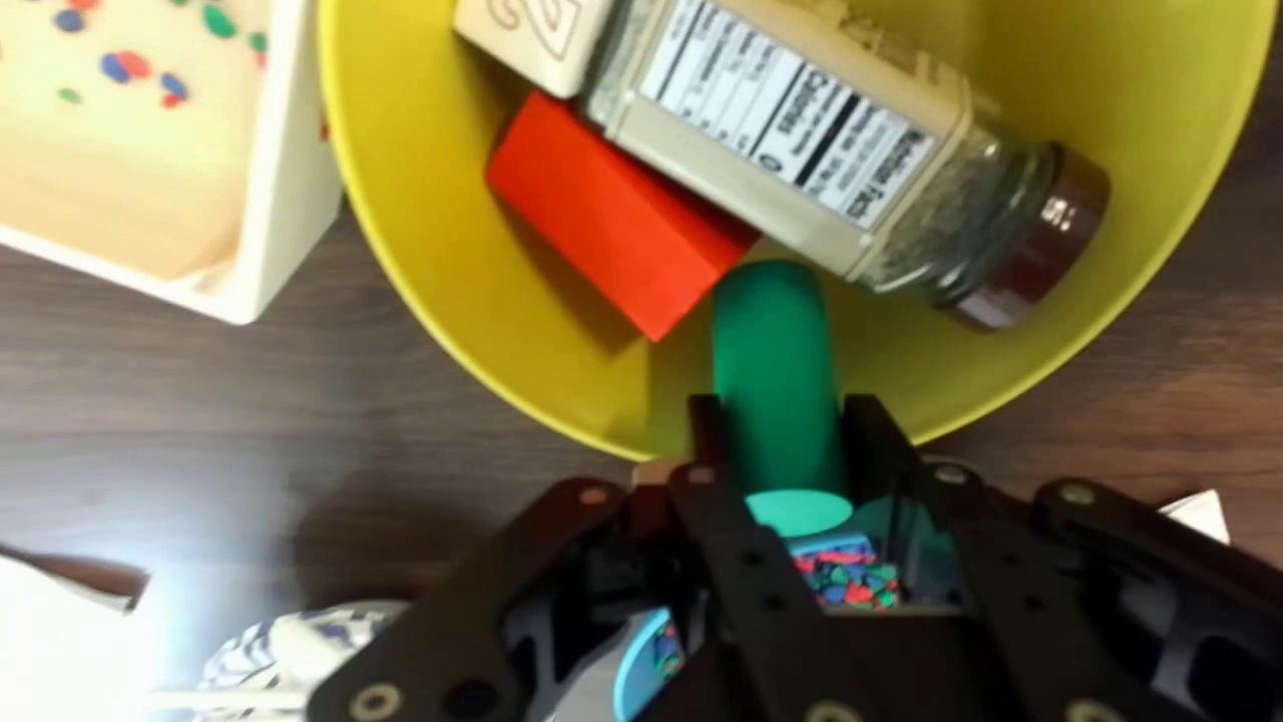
What are the coordinates, in cm, of the plain green cylinder in a camera-centered frame with axes x right, y down, z forward? Answer: [2.8, -0.3, 16.3]
Relative to the camera, where is the seasoning jar? Axes are x right, y down, z forward; units are cm. Answer: [2.5, -4.9, 13.8]
